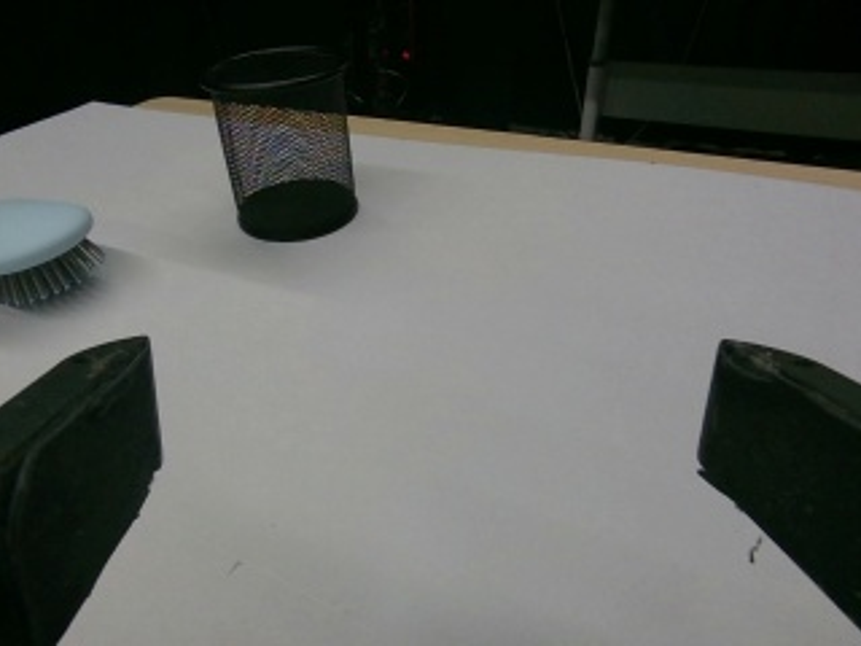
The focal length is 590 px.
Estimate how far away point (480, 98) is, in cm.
193.3
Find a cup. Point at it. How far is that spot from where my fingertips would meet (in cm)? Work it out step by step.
Where the fingertips would meet: pixel (421, 356), depth ≈ 11.2 cm
Cup: pixel (275, 87), depth ≈ 31.4 cm
Ahead = object depth - fingertip depth = 31.4 - 11.2 = 20.2 cm
Right of the fingertips ≈ -6.2 cm
Down from the fingertips ≈ -13.3 cm
Distance = √(ahead² + right² + down²) = √(20.2² + (-6.2)² + (-13.3)²) = 25.0 cm
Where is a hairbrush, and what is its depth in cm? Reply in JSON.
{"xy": [14, 248], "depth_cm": 30.4}
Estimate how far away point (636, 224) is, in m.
0.359
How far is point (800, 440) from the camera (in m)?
0.073
